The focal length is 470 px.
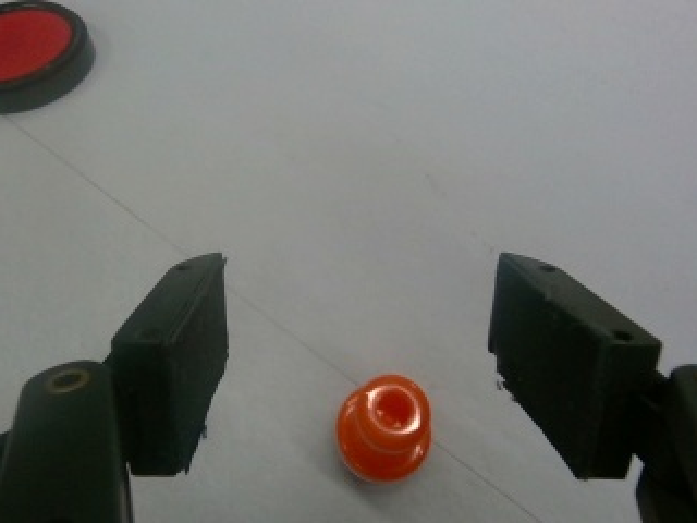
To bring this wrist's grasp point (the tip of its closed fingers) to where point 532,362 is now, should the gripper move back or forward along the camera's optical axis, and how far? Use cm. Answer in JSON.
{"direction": "back", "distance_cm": 2.5}

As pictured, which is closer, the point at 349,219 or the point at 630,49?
the point at 349,219

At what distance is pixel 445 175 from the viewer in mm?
195

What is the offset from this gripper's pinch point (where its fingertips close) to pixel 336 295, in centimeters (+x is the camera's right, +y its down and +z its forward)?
(-0.6, 0.3, 5.4)

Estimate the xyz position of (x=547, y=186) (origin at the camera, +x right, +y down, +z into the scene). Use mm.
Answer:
(79, -30, 195)

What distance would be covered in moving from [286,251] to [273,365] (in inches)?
1.70

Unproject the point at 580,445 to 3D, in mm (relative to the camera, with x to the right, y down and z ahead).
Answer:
(35, 28, 75)

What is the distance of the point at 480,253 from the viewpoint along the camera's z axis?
0.583ft

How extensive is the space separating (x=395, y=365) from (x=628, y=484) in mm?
74

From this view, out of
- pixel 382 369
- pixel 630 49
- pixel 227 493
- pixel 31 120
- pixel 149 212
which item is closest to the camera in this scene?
pixel 227 493

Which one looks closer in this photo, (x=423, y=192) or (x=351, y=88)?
(x=423, y=192)

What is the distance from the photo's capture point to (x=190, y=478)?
13.4cm

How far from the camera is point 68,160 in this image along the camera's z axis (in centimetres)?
19.3

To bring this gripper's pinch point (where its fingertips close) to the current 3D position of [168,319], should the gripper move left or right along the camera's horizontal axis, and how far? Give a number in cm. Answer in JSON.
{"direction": "left", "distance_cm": 3.0}

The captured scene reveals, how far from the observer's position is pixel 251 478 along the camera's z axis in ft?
0.44

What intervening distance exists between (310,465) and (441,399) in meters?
0.04

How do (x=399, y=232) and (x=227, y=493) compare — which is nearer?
(x=227, y=493)

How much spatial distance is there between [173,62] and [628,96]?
21.4cm

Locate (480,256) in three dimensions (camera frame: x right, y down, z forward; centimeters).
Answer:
(4.8, -0.2, 17.7)

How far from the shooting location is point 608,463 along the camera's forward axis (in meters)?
0.07

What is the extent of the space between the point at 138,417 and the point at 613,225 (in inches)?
7.13

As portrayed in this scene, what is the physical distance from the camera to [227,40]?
235 mm

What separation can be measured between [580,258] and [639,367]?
0.385 feet

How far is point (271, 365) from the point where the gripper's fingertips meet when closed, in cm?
5.4

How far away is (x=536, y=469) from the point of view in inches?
5.59

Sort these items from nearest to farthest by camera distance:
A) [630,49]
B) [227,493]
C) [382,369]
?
[227,493] < [382,369] < [630,49]

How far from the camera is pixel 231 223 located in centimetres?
18.0
